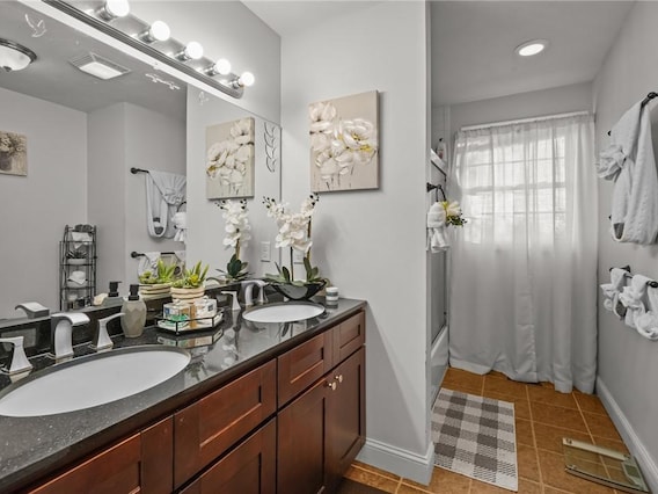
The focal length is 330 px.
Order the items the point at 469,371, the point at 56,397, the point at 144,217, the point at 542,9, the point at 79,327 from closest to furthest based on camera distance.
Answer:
the point at 56,397 < the point at 79,327 < the point at 144,217 < the point at 542,9 < the point at 469,371

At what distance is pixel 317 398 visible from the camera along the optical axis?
134 centimetres

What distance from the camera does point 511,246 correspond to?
2.83 metres

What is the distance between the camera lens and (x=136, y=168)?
1.30 metres

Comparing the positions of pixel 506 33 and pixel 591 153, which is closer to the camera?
pixel 506 33

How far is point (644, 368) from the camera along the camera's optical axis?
5.62ft

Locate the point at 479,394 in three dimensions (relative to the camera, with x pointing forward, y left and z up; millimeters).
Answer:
(2548, -1156, -1139)

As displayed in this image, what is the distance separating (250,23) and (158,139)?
3.24 feet

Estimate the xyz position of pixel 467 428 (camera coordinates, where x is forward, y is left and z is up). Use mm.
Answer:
(2099, -879, -1151)

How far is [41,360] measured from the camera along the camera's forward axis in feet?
3.17

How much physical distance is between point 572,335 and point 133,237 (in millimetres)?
3143

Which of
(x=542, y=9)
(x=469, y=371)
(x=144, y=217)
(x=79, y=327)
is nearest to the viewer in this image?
(x=79, y=327)

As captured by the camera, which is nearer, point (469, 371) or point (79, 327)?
point (79, 327)

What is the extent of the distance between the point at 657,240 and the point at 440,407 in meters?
1.61

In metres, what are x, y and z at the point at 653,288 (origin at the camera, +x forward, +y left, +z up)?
(1.47, -1.45, -0.18)

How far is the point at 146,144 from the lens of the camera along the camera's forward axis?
134 cm

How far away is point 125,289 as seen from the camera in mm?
1295

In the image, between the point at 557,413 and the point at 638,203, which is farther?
the point at 557,413

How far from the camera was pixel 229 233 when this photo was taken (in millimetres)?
1794

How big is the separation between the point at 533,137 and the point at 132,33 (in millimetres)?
2847

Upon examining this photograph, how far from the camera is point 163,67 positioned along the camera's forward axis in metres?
1.43

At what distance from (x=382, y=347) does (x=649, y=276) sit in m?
1.36

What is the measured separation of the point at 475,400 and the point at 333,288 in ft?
5.14
